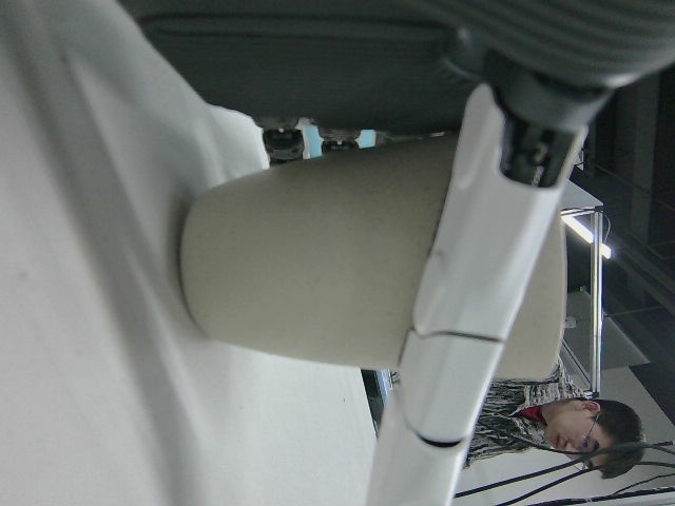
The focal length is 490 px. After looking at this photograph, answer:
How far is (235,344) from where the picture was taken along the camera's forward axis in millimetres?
152

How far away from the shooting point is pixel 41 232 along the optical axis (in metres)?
0.095

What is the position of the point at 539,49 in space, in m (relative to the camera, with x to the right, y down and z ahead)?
(0.025, -0.026, 0.062)

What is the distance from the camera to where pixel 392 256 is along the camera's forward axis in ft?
0.375

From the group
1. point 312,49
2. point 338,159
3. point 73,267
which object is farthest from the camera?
point 338,159

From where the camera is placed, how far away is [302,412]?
0.278m

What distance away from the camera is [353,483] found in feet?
1.337

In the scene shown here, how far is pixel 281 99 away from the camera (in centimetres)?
10.1

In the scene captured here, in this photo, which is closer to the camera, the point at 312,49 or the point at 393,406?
the point at 312,49

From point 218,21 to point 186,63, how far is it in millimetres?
16

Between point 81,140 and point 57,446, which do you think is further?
point 81,140

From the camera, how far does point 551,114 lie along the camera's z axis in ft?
0.229

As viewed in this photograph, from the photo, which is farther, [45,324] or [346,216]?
[346,216]

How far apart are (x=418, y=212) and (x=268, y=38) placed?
5.2cm

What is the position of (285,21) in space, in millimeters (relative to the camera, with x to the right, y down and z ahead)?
(-8, -35, 74)

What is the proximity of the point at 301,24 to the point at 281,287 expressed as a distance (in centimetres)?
6.8

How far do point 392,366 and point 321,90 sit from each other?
0.237 feet

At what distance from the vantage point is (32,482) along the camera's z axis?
0.082 m

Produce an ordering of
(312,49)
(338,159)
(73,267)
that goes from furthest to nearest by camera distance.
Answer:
(338,159) > (73,267) > (312,49)

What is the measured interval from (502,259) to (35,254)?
0.086m

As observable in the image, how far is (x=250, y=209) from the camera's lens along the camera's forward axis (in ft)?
0.432

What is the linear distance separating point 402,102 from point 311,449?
9.30 inches

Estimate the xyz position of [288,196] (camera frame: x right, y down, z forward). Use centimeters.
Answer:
(-1.3, -1.4, 12.8)
